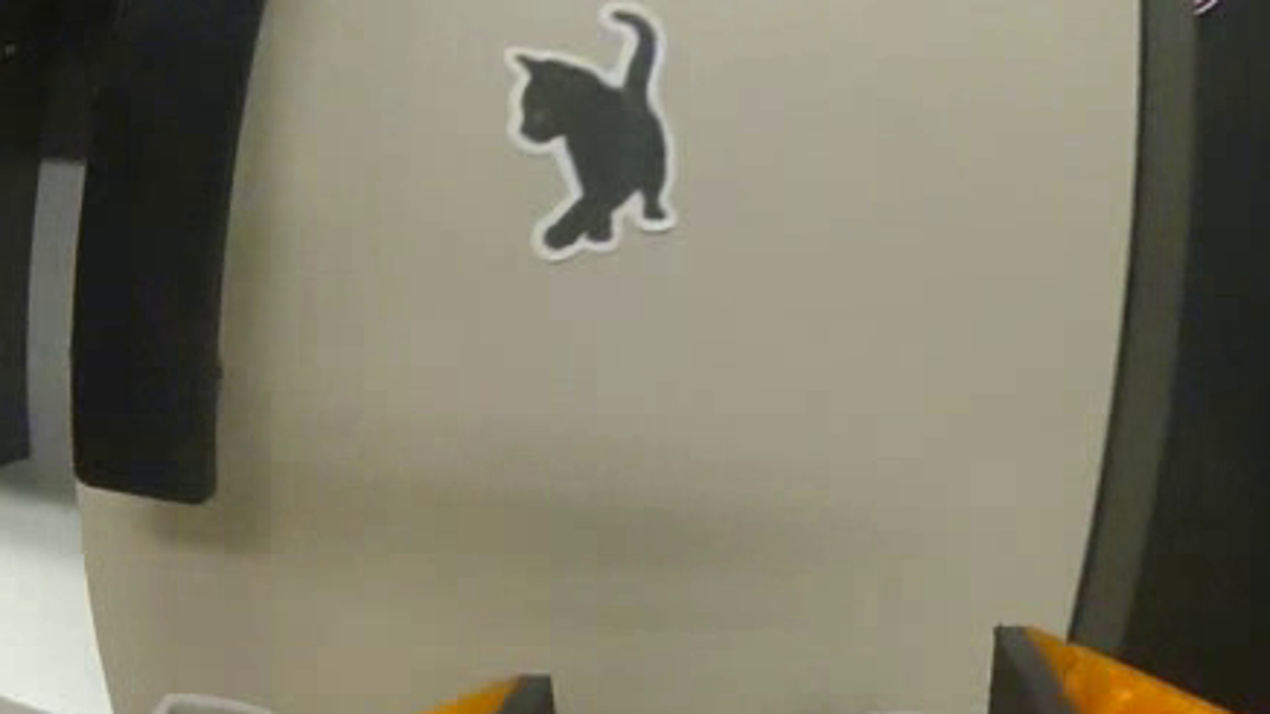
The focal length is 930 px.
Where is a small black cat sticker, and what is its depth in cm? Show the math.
Pixel: (586, 115)
Edge pixels: (517, 139), (665, 123)
Span in the image = sqrt((665 - 517)^2 + (139 - 123)^2) = 149 px
True span: about 3.3 cm
Distance = focal length * true span / span in the image = 930 * 3.3 / 149 = 20.6 cm
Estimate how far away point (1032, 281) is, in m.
0.223
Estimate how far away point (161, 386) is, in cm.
15.3
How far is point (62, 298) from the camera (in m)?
0.478
